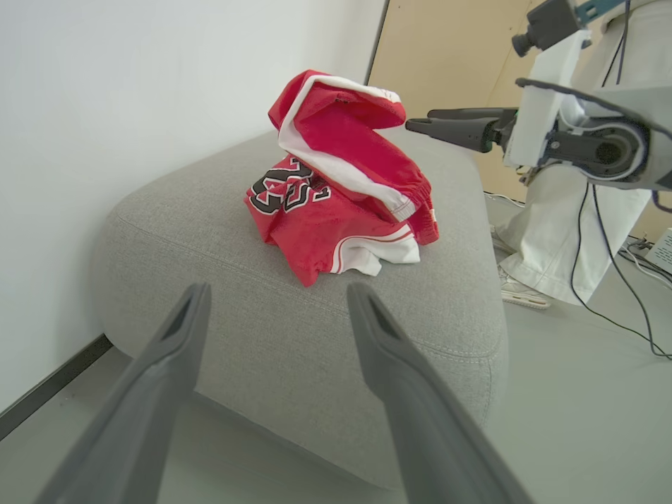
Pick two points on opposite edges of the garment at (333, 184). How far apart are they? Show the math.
Physical span ≈ 21.2 cm
Edges: (296, 76), (364, 272)
Span in the image = √((364 - 296)² + (272 - 76)²) = 207 px
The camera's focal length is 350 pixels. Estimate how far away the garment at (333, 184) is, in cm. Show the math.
Distance from the camera = focal length · physical span / span in the image = 350 · 21.2 / 207 = 35.8 cm
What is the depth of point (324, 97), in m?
0.307
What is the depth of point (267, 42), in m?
0.760
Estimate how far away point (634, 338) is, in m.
0.984
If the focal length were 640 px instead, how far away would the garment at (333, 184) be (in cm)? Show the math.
Distance from the camera = focal length · physical span / span in the image = 640 · 21.2 / 207 = 65.5 cm
